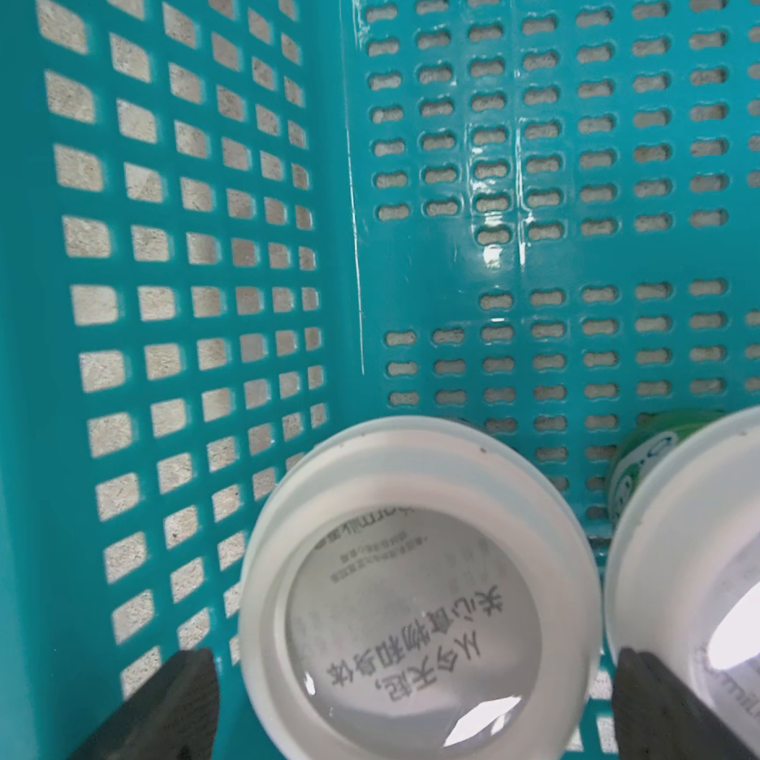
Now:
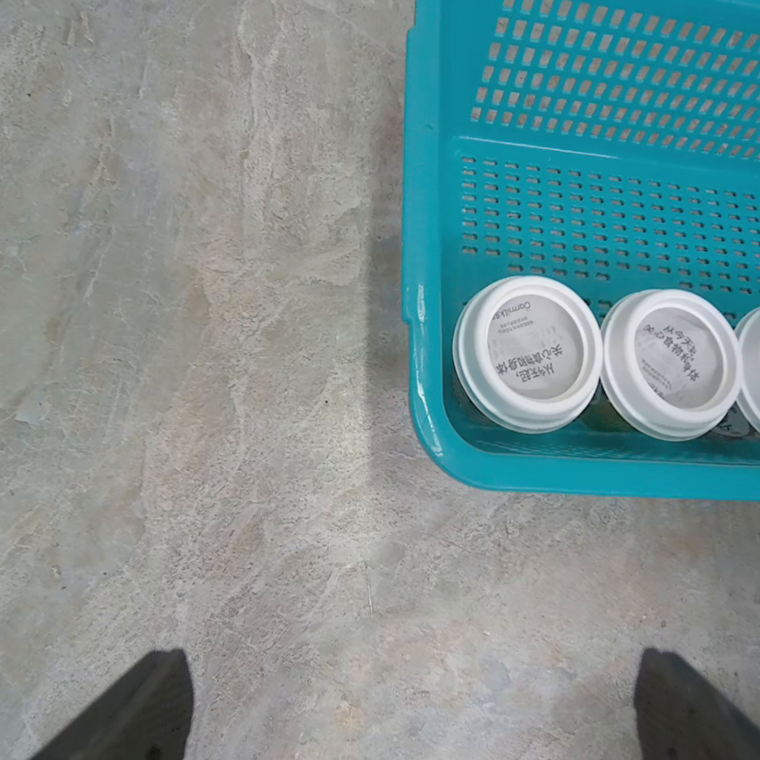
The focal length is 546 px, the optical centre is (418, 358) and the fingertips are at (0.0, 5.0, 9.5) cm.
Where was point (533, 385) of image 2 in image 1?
[421, 705]
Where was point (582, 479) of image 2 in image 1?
out of view
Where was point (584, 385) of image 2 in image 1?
[535, 740]
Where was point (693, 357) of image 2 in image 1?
out of view
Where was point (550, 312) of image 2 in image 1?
[458, 527]
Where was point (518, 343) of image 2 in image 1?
[388, 595]
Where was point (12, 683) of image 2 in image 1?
out of view
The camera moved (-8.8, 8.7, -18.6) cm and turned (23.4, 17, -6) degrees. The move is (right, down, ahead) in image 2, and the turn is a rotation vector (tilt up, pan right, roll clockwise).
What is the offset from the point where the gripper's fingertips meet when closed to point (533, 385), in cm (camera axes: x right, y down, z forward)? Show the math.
In image 1: (421, 705)
Lens distortion: small
With the camera's turn undone = (421, 705) rotated by (-23.4, -17, 6) degrees = (131, 1202)
Shift in y = 1202 - 385 = 817 px
Pixels from centre = 1202 - 358 = 844 px
Depth = (focal length * move down - pixels from centre * move ahead) / shift = (546 * 8.7 - 844 * (-18.6)) / 817 = (4750.2 - (-15698.4)) / 817 = 20448.6 / 817 = 25.0 cm
Right of the camera = (x - centre x) * depth / focal length = (533 - 418) * 25.0 / 546 = 5.3 cm
Down from the camera = (y - centre y) * depth / focal length = (385 - 358) * 25.0 / 546 = 1.2 cm
From the fingertips = (right, down, depth) - fingertips = (5.3, 1.2, 25.0) - (0.0, 5.0, 9.5) = (5.3, -3.8, 15.5) cm
Would closing now pinch that exact spot? no
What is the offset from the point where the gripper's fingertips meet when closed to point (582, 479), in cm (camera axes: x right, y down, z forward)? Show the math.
In image 1: out of view, so can't triangulate
Depth ≈ 21.2 cm
Right of the camera ≈ 6.4 cm
Down from the camera ≈ 4.4 cm
From the fingertips = (right, down, depth) - fingertips = (6.4, 4.4, 21.2) - (0.0, 5.0, 9.5) = (6.4, -0.6, 11.7) cm
Would closing now pinch that exact spot? no
